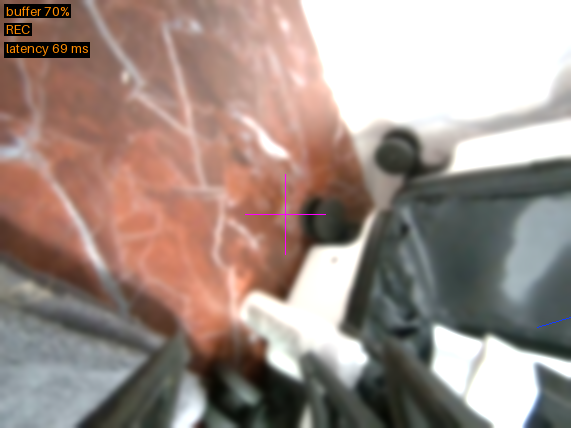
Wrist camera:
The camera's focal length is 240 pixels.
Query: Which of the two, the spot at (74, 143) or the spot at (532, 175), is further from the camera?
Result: The spot at (532, 175).
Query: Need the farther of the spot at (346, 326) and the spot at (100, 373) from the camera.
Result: The spot at (346, 326).
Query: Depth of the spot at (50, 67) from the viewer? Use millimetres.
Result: 163 millimetres.
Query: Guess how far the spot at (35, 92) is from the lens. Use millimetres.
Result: 157 millimetres.
